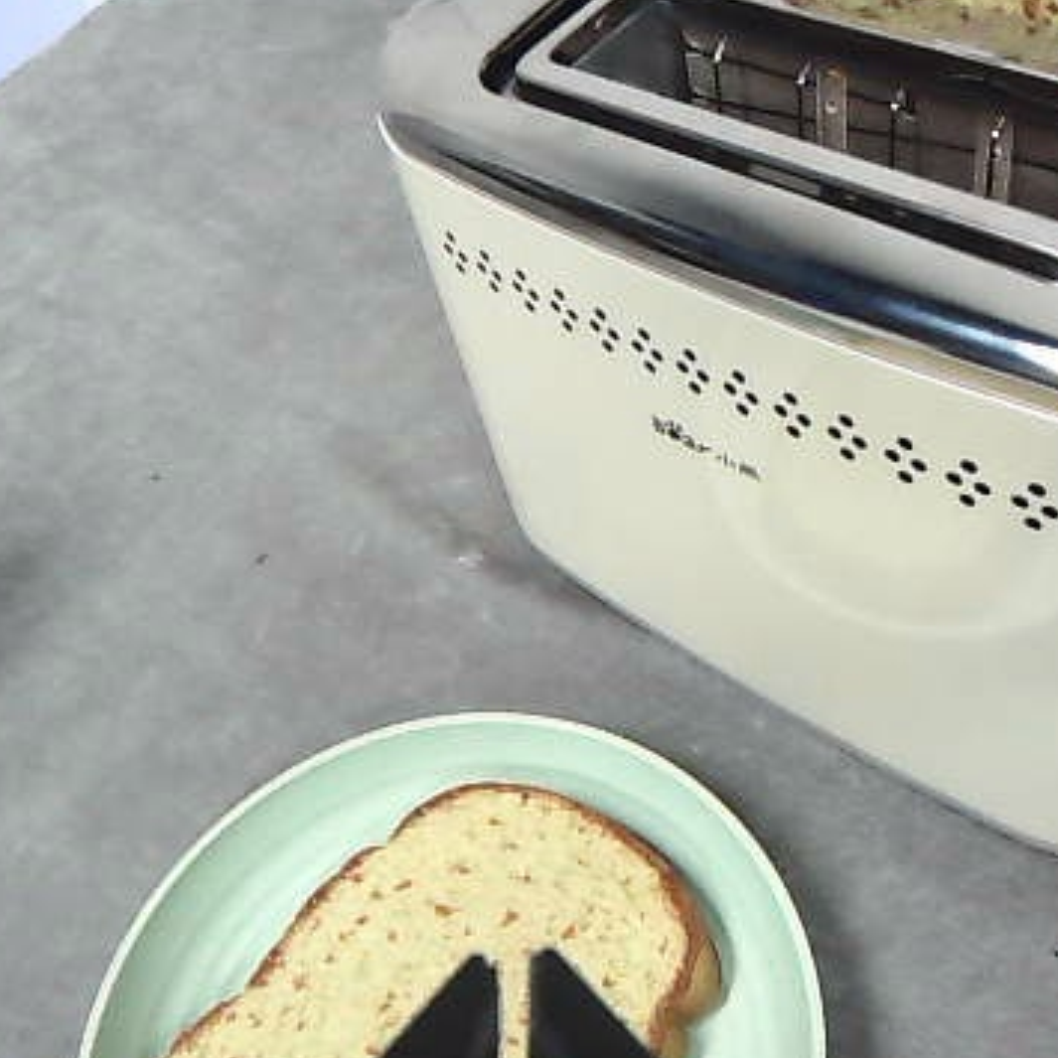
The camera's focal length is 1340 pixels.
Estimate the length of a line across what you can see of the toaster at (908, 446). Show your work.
Real size ~ 18.3 cm
Opposite edges: (908, 31), (908, 779)
Size in pixels = 779 - 31 = 748 px
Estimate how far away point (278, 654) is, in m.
0.47
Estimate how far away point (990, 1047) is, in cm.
33.8
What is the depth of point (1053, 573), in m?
0.26
